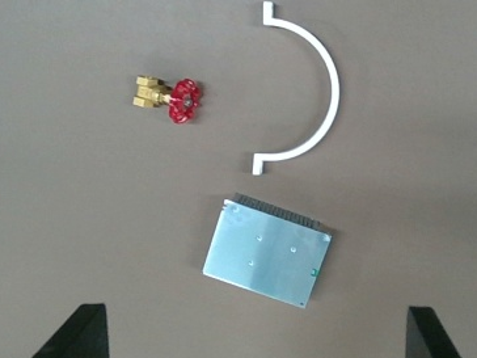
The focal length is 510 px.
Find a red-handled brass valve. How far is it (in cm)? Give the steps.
Position in the image: (155, 93)
Edges: (134, 97), (199, 102)
Apparent size = sqrt((199 - 134)^2 + (102 - 97)^2) = 65 px
Real size: about 7.6 cm
Distance = focal length * real size / apparent size = 510 * 7.6 / 65 = 59.6 cm
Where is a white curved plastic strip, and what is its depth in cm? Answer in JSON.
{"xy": [271, 21], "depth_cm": 56.9}
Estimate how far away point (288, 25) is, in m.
0.568
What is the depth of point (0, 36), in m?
0.608
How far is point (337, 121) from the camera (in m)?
0.600
